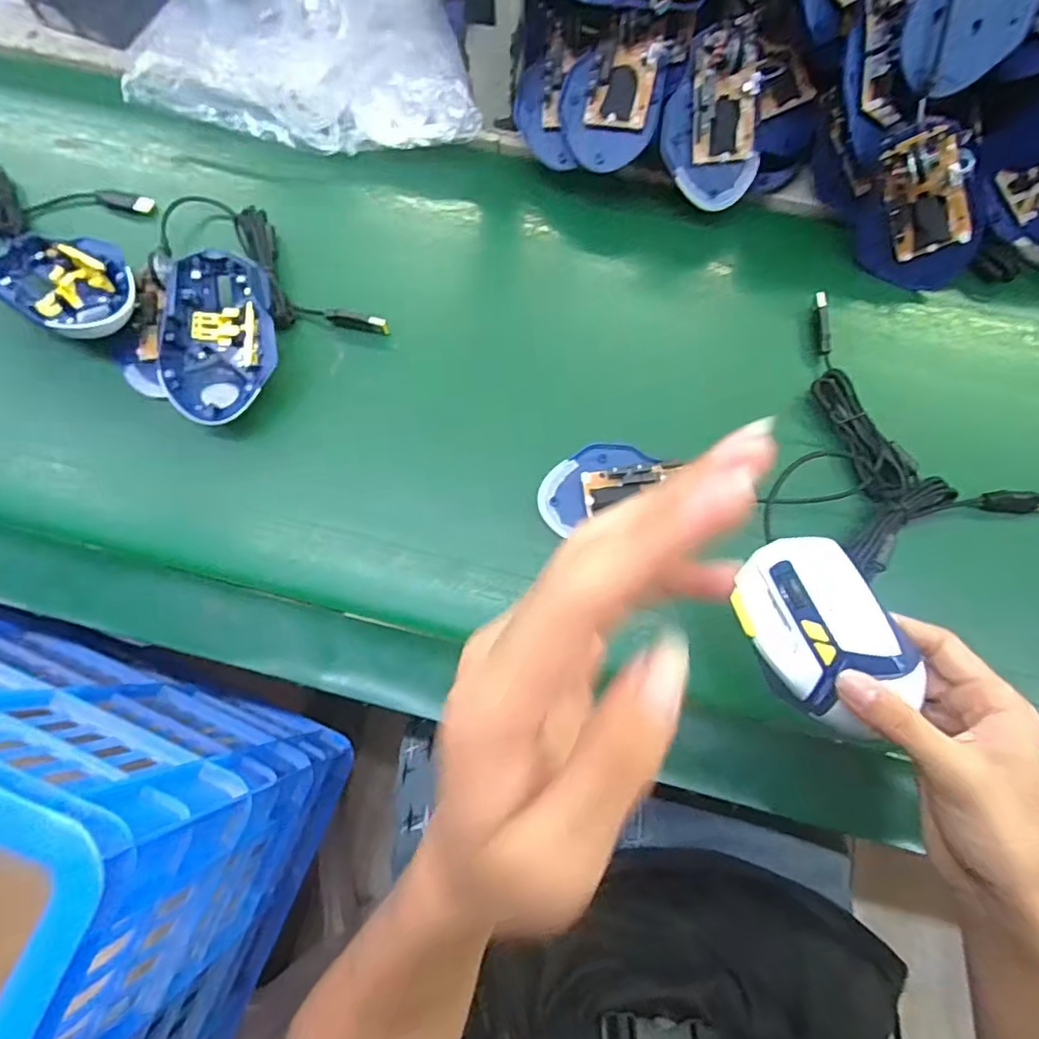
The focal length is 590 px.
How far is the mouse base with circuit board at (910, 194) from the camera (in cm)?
43.2
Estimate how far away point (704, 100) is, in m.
0.42
